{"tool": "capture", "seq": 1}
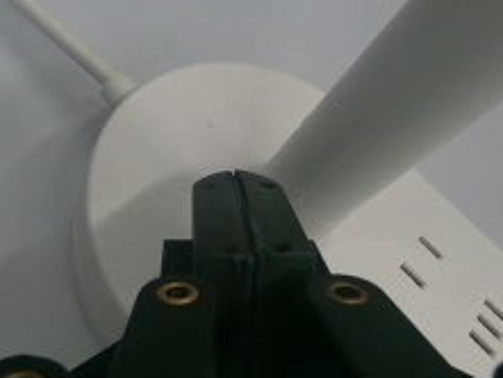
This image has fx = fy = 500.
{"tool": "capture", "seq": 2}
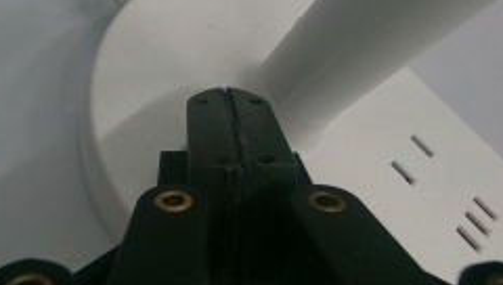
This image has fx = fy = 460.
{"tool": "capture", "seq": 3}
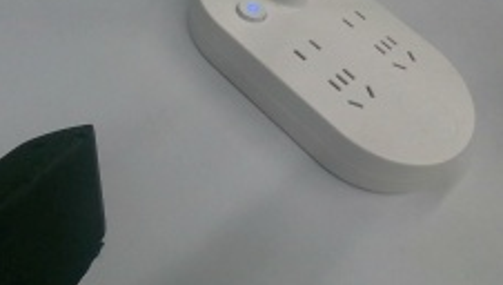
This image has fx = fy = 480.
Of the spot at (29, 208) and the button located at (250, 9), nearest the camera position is the spot at (29, 208).
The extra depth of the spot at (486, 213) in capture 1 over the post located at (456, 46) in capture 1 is 14 cm.
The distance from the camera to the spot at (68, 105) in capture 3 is 24 cm.
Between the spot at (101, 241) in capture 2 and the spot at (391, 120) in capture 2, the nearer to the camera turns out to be the spot at (101, 241) in capture 2.
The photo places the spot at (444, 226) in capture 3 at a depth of 25 cm.
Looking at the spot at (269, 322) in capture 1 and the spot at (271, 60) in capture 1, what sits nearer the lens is the spot at (269, 322) in capture 1.
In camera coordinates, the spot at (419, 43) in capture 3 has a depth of 28 cm.
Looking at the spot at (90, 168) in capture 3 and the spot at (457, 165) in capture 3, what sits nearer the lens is the spot at (90, 168) in capture 3.
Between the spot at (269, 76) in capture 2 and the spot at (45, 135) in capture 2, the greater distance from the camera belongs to the spot at (45, 135) in capture 2.
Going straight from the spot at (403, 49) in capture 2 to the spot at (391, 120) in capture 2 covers 6 cm.
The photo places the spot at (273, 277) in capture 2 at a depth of 8 cm.
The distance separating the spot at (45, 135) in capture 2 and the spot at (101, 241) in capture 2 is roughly 3 cm.
